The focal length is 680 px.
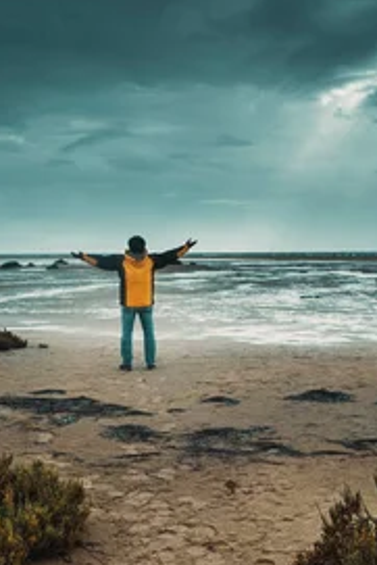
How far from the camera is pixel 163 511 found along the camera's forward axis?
6.31 m

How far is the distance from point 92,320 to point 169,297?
39.3 ft

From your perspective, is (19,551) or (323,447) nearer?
(19,551)

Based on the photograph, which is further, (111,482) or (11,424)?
(11,424)

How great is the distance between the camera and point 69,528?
18.0 feet

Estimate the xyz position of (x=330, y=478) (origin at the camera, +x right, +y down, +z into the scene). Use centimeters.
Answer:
(152, 212, 728)

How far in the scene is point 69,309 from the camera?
95.2 feet

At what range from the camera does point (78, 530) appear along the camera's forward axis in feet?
17.9

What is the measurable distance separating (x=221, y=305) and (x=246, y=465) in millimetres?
23045

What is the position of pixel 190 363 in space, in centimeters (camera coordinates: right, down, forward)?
(4, 181, 1475)

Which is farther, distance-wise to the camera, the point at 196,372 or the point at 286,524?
the point at 196,372

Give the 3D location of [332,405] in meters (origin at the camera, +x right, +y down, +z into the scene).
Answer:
(2.25, 1.96, 10.65)

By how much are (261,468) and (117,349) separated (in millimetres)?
9493

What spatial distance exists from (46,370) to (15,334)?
5.57m

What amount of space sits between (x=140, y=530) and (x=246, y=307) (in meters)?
23.8

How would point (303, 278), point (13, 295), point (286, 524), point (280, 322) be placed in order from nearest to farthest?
point (286, 524), point (280, 322), point (13, 295), point (303, 278)

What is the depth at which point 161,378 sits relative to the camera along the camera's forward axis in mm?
13011

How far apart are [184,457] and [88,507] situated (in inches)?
98.5

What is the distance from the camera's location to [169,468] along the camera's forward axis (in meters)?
7.68

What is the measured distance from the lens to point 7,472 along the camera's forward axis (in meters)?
6.10

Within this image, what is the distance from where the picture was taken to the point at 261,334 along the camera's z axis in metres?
19.8

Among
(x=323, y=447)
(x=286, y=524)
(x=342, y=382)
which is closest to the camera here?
(x=286, y=524)

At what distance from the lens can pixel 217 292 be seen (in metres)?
39.6
